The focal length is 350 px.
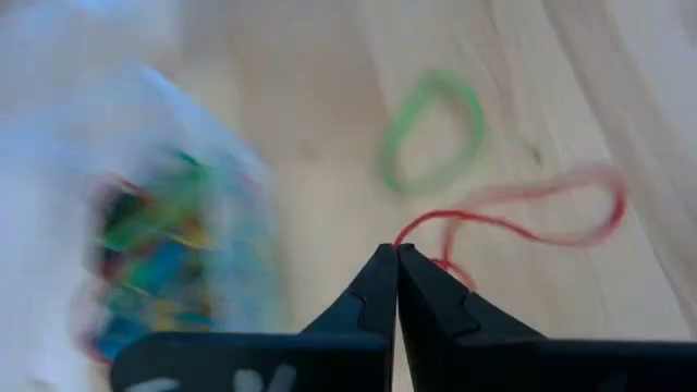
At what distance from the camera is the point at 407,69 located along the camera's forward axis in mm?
197

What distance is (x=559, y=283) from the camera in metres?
0.153

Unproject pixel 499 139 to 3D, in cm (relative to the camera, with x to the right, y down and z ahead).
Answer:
(7.3, -3.0, 17.3)

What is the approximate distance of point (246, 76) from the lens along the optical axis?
23.3cm

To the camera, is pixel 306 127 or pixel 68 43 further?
pixel 68 43

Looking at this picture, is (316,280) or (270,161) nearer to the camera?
(316,280)

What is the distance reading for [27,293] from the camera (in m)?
0.259

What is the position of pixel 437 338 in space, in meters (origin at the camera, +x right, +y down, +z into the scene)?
(0.016, 0.025, 0.065)

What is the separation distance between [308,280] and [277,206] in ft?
0.154

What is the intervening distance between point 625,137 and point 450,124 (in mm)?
77

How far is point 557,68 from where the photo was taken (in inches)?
6.75

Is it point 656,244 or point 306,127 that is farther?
point 306,127

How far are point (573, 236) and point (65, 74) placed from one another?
39.0 cm

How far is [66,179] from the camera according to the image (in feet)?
0.887

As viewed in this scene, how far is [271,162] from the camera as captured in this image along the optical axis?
213mm

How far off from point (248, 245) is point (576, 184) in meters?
0.168

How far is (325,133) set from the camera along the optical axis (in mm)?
205

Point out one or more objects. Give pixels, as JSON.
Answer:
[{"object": "red rubber band", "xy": [522, 212]}, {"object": "green rubber band", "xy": [431, 130]}]
